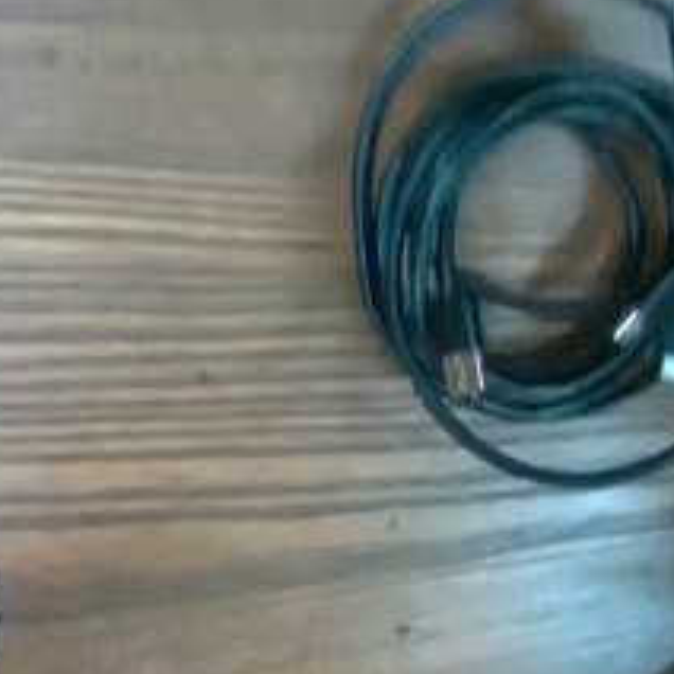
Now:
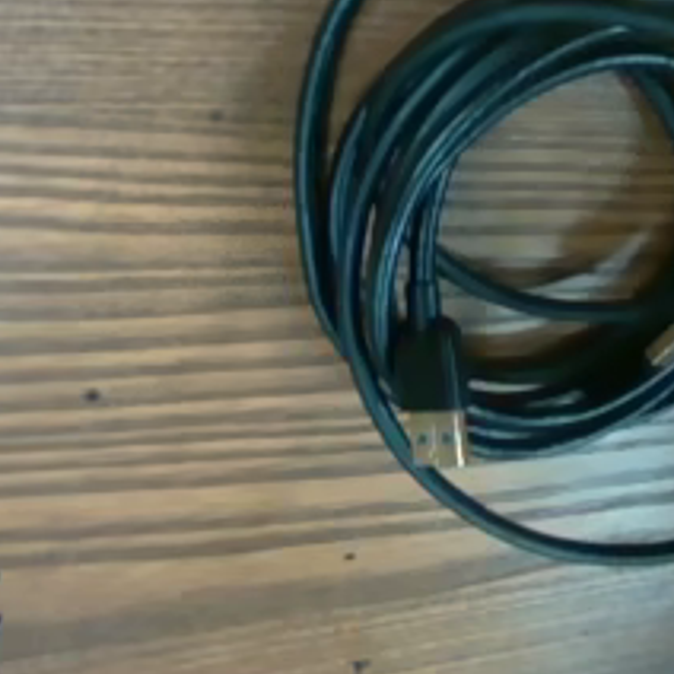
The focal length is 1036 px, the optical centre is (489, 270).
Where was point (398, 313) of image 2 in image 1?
[431, 294]
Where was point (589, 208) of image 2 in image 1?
[557, 235]
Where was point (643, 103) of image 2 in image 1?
[590, 153]
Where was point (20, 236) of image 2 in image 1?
[166, 250]
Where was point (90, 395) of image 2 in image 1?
[198, 376]
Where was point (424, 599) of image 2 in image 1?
[453, 568]
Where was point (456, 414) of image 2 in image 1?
[476, 356]
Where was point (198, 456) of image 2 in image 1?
[281, 430]
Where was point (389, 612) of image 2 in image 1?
[426, 579]
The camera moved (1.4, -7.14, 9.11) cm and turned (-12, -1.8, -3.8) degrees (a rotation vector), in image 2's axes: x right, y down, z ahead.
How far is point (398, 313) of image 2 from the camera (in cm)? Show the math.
Same point in image 1: (431, 294)
Lens distortion: small
Without the rotation = (431, 294) rotated by (12, 1.8, 3.8) degrees = (469, 72)
Parallax in y = 72 - 313 = -241 px
Pixels from centre = 72 - 270 = -198 px
Depth = (focal length * move down - pixels from centre * move ahead) / parallax = (1036 * (-7.14) - (-198) * 9.11) / (-241) = (-7397.04 - (-1803.78)) / (-241) = -5593.26 / (-241) = 23.2 cm
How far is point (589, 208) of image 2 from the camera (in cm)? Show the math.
Same point in image 1: (557, 235)
Lens distortion: small
Without the rotation = (557, 235) rotated by (12, 1.8, 3.8) degrees = (602, 19)
Parallax in y = 19 - 208 = -189 px
Pixels from centre = 19 - 270 = -251 px
Depth = (focal length * move down - pixels from centre * move ahead) / parallax = (1036 * (-7.14) - (-251) * 9.11) / (-189) = (-7397.04 - (-2286.61)) / (-189) = -5110.43 / (-189) = 27.0 cm
